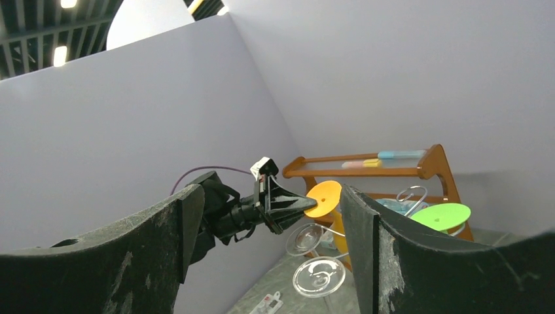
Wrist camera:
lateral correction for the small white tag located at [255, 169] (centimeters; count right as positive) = -5.0
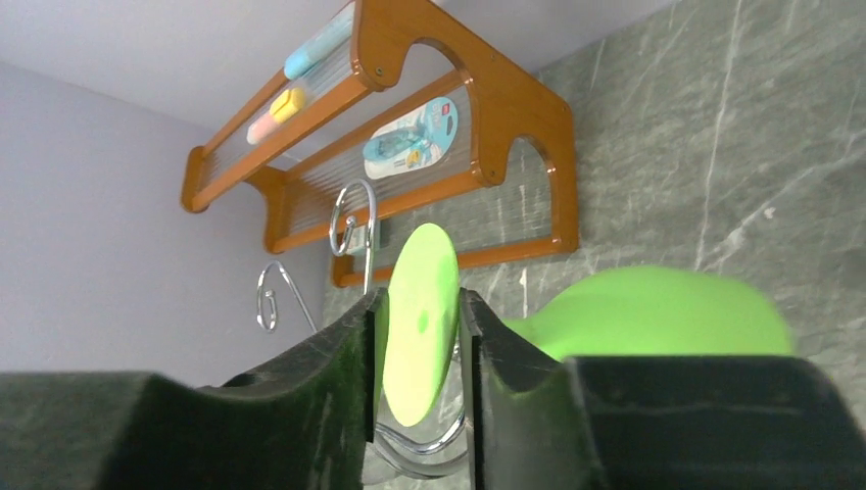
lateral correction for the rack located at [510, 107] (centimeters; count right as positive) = +7.5
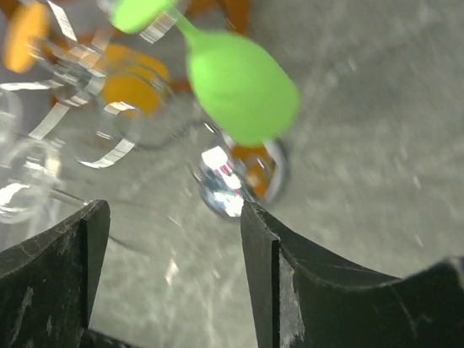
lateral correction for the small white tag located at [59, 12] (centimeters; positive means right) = -12.4
